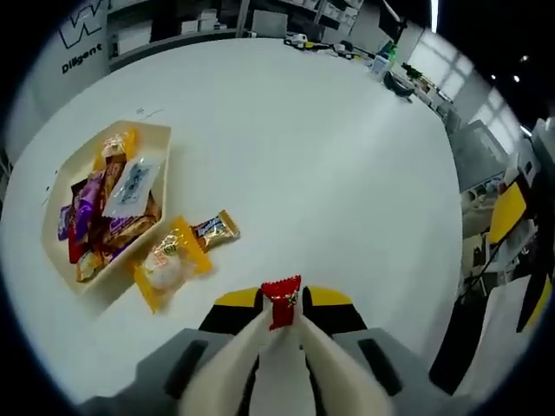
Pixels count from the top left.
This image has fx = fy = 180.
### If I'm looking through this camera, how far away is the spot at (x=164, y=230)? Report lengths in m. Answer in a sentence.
The spot at (x=164, y=230) lies at roughly 0.129 m from the camera.

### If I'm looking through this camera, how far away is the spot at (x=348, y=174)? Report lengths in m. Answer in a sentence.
The spot at (x=348, y=174) lies at roughly 0.225 m from the camera.

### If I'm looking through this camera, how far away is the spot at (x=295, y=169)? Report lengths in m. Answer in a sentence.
The spot at (x=295, y=169) lies at roughly 0.208 m from the camera.

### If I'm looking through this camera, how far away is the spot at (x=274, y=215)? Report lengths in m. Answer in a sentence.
The spot at (x=274, y=215) lies at roughly 0.173 m from the camera.

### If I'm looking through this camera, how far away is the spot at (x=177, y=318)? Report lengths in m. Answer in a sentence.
The spot at (x=177, y=318) lies at roughly 0.108 m from the camera.

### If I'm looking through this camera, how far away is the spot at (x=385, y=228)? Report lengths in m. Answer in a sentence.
The spot at (x=385, y=228) lies at roughly 0.195 m from the camera.

